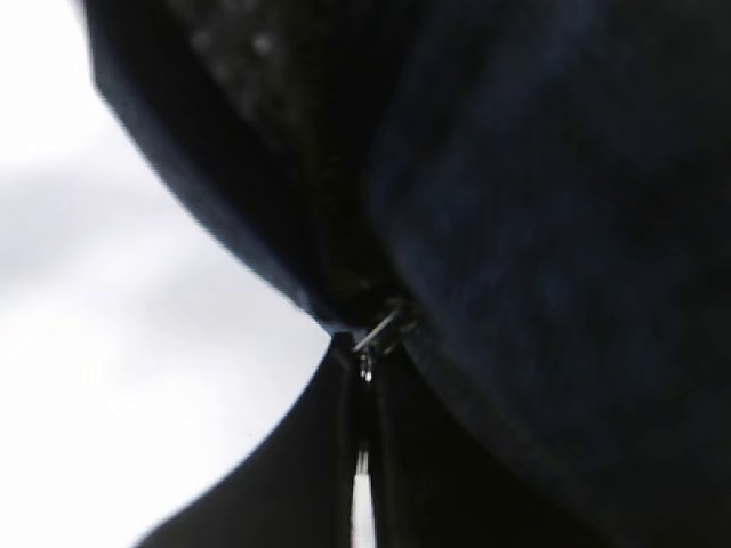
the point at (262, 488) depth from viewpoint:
67 mm.
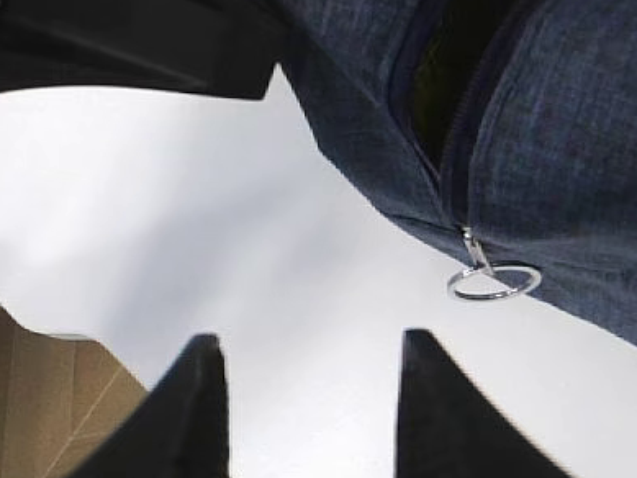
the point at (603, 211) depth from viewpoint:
168 mm.
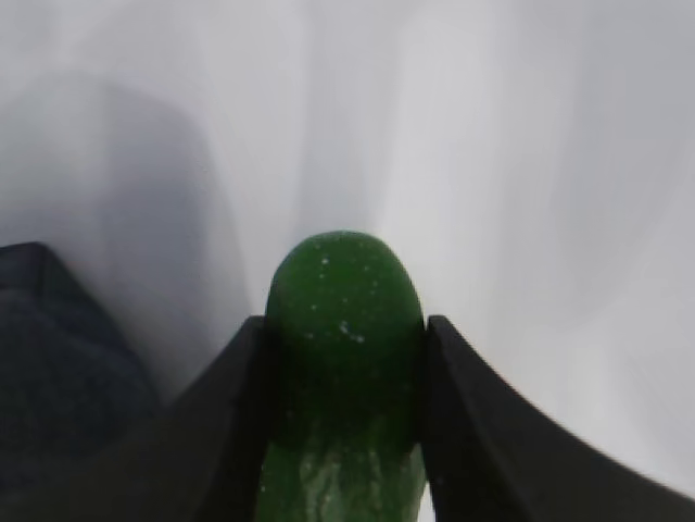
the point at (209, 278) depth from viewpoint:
287 mm.
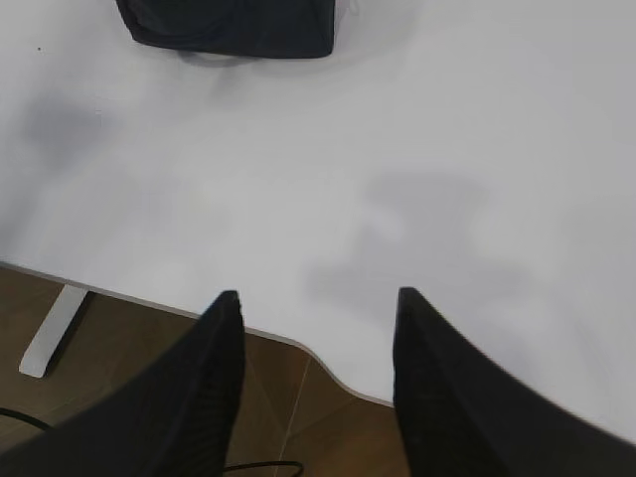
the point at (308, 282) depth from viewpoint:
418 mm.
